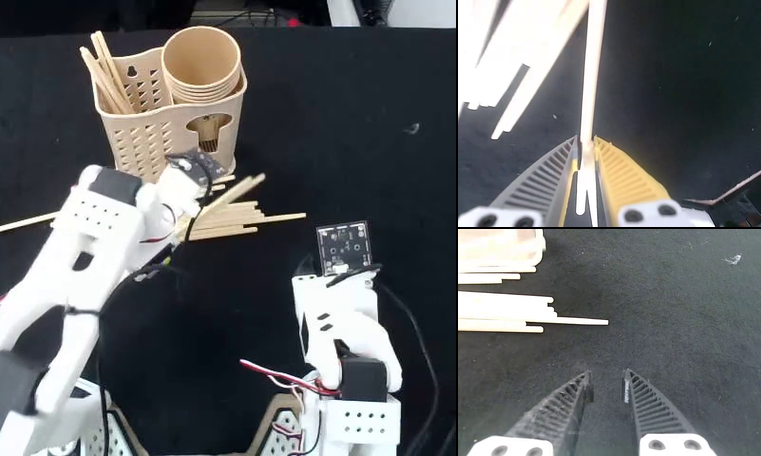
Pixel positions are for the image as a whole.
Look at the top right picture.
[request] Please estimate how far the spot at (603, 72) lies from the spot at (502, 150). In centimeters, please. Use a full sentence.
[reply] The vector from the spot at (603, 72) to the spot at (502, 150) has a length of 12.1 cm.
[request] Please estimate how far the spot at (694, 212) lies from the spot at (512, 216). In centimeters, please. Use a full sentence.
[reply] The vector from the spot at (694, 212) to the spot at (512, 216) has a length of 21.6 cm.
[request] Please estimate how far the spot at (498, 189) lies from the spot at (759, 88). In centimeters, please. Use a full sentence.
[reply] The vector from the spot at (498, 189) to the spot at (759, 88) has a length of 26.1 cm.
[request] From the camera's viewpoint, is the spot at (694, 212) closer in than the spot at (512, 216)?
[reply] Nope.
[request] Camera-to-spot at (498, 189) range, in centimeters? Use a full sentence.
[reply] The camera's distance to the spot at (498, 189) comes out to 22.1 cm.
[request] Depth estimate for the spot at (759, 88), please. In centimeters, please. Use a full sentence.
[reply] The camera sees the spot at (759, 88) at a depth of 17.9 cm.
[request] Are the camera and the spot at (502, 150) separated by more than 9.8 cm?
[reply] Yep.
